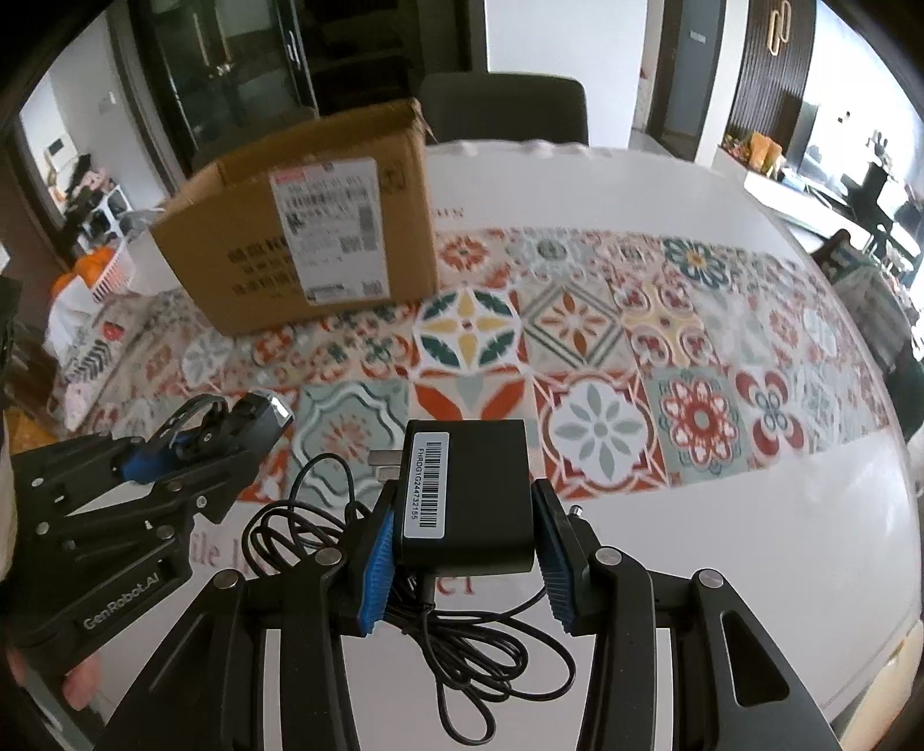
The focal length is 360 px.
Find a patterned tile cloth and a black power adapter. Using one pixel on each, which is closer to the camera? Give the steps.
Patterned tile cloth: at (649, 363), depth ≈ 26.8 cm
Black power adapter: at (463, 509), depth ≈ 10.1 cm
Depths: 10.1 < 26.8
Closer: black power adapter
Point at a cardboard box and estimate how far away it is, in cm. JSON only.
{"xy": [261, 227], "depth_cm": 21.0}
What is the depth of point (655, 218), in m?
0.380
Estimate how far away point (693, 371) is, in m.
0.262
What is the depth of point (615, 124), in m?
1.064
